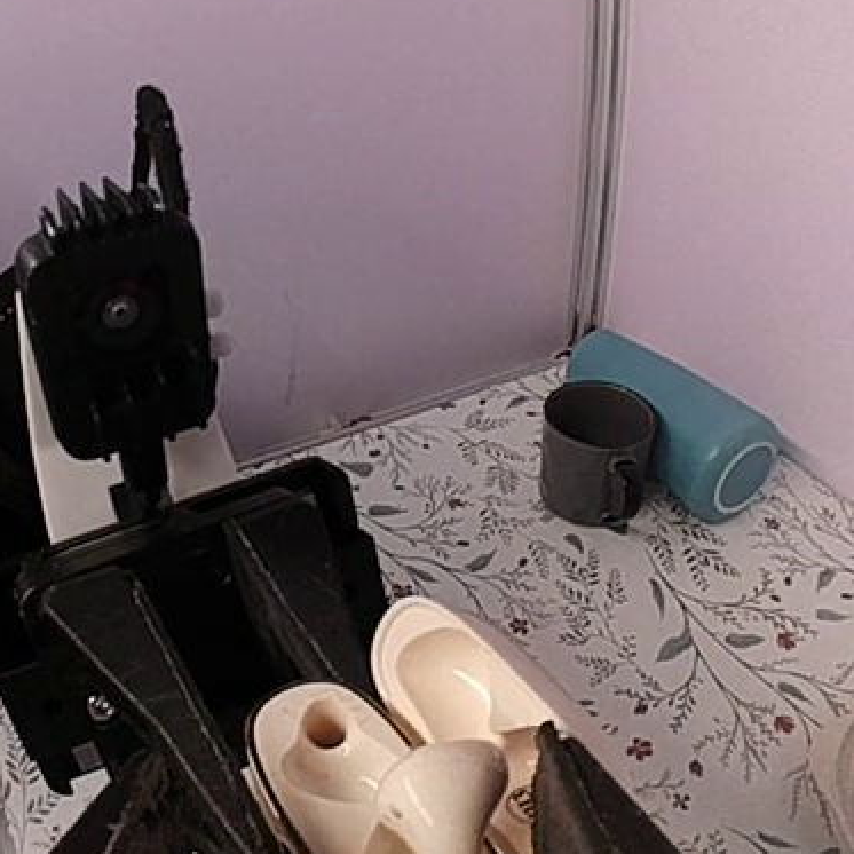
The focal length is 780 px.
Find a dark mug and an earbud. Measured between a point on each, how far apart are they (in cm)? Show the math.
Dark mug: pixel (610, 479), depth ≈ 56.7 cm
Earbud: pixel (443, 788), depth ≈ 8.3 cm
Offset across the image ≈ 19.0 cm
Depth offset = 56.7 - 8.3 = 48.4 cm
Straight-line distance = √(offset across the image² + depth offset²) = √(19.0² + 48.4²) = 52.0 cm
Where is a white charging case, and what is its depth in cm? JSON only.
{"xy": [452, 678], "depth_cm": 10.9}
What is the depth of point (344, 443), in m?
0.72
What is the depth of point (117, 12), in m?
0.53
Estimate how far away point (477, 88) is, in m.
0.69
